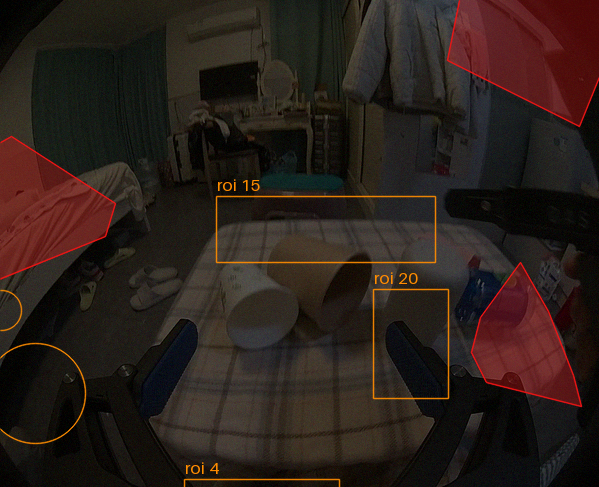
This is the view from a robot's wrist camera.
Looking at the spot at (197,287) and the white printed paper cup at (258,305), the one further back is the spot at (197,287).
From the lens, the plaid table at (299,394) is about 178 mm away.
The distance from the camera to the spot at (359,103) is 780 mm.
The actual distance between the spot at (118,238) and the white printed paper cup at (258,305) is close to 1720 mm.
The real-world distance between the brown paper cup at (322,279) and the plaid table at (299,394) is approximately 105 mm.
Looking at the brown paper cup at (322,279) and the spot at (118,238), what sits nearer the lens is the brown paper cup at (322,279).
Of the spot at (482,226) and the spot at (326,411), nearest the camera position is the spot at (326,411).
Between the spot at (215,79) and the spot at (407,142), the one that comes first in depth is the spot at (407,142).
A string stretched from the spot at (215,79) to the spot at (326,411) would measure 3045 mm.
